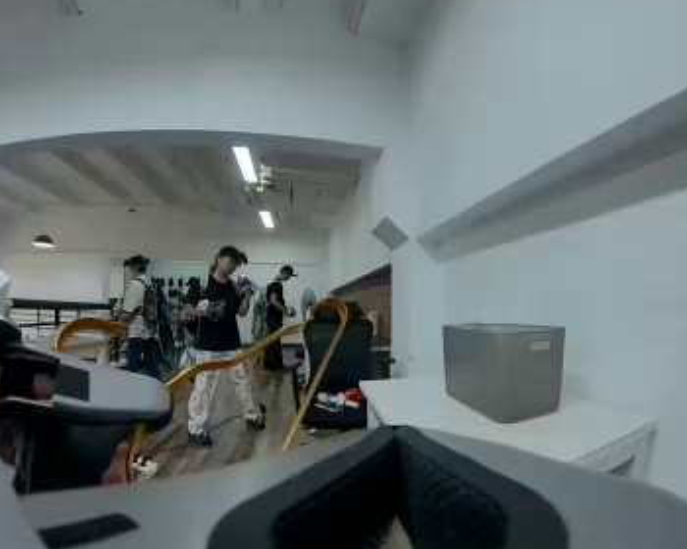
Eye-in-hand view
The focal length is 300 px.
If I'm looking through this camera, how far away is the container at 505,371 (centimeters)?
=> Approx. 63.9 centimeters
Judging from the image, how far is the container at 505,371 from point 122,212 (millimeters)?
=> Approx. 7715 millimeters
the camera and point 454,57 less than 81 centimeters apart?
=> No
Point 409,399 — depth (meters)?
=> Approx. 0.896 meters
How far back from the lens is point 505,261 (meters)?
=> Approx. 1.154 meters
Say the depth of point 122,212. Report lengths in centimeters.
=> Approx. 596.8 centimeters
